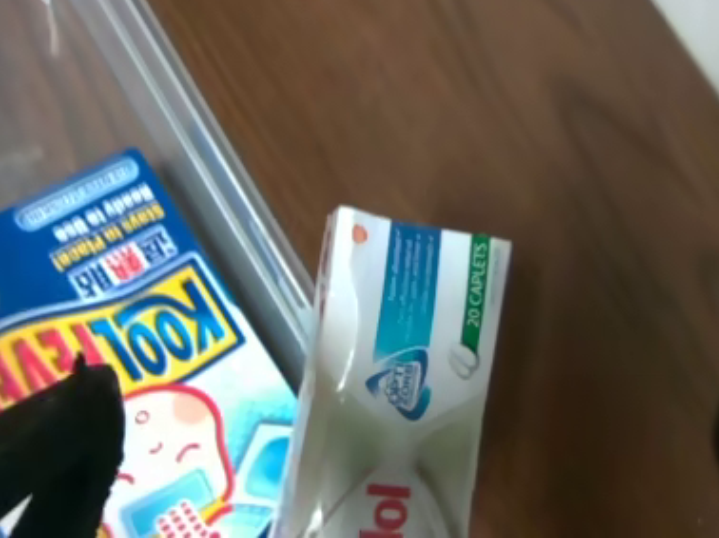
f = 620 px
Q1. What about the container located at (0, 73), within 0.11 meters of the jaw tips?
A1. Nope.

